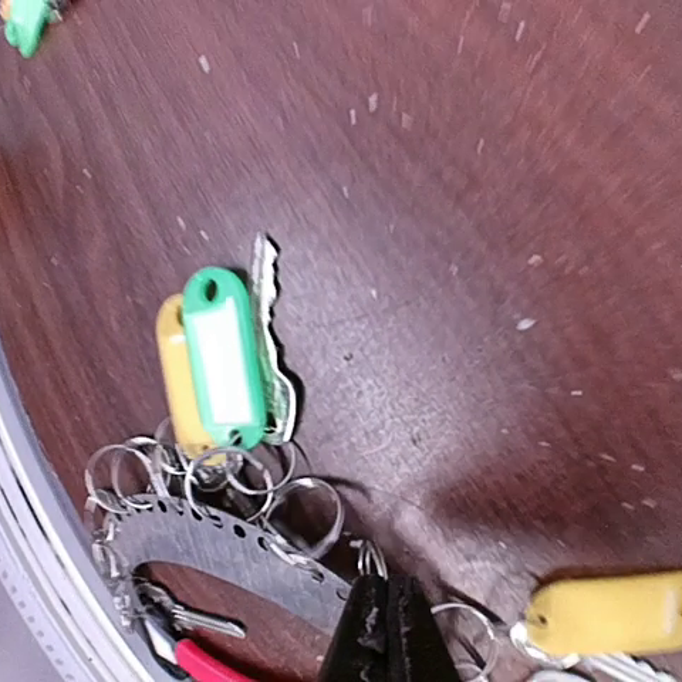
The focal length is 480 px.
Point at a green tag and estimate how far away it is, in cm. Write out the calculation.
Pixel: (218, 304)
Endpoints: (209, 267), (237, 444)
Size in pixels = sqrt((237 - 209)^2 + (444 - 267)^2) = 179 px
Physical size: about 4.7 cm
Depth = focal length * physical size / size in pixels = 480 * 4.7 / 179 = 12.6 cm
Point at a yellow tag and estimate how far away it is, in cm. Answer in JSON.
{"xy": [655, 611], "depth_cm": 9.0}
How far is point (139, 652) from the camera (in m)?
0.173
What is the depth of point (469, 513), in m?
0.108
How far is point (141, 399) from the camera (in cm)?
14.4
